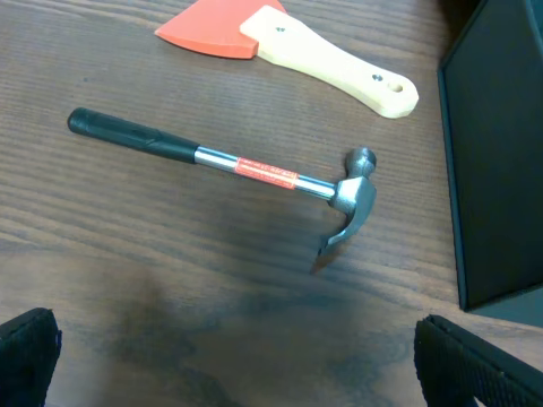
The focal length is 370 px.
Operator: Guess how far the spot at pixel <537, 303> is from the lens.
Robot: 17.2 cm
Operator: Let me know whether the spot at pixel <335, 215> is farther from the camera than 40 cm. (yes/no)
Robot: no
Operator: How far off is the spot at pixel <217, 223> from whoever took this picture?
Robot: 19.8 cm
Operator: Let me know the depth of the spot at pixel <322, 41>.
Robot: 25.7 cm
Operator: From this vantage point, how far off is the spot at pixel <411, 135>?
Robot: 24.5 cm
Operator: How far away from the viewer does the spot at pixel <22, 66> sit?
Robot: 23.6 cm
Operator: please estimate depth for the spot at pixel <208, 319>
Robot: 17.4 cm
